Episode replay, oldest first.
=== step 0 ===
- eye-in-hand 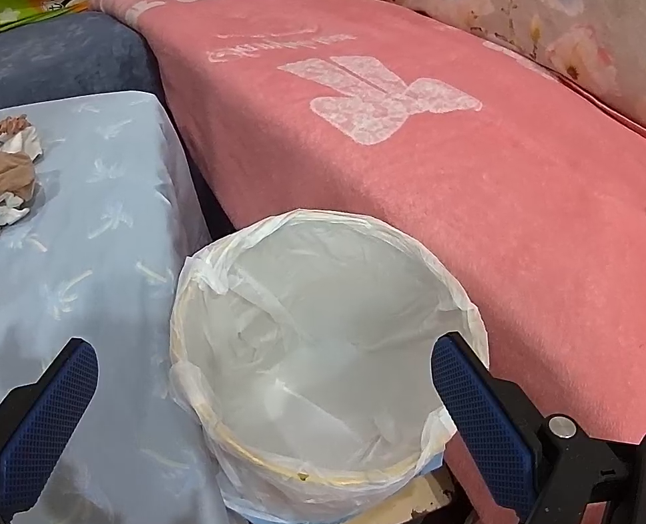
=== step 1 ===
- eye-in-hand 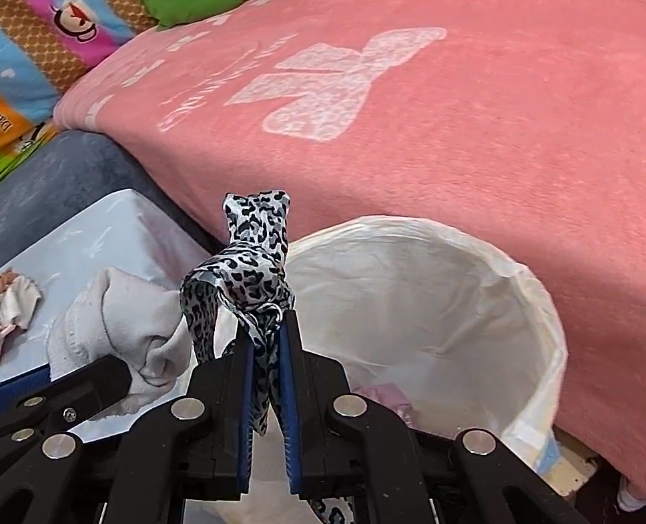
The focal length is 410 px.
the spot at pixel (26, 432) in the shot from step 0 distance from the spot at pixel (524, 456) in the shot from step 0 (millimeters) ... 102
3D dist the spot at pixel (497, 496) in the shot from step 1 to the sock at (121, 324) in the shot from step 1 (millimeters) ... 138
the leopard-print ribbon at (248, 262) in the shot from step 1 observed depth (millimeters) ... 122
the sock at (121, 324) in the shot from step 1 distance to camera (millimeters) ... 144
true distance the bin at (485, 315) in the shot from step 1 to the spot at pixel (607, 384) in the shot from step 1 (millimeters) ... 121
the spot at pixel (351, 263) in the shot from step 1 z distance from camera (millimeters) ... 345
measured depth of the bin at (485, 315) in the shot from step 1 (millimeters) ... 300
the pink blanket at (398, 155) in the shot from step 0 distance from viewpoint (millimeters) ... 436
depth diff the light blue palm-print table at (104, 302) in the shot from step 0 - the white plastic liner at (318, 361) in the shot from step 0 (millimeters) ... -211
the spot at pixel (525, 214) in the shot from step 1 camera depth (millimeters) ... 253
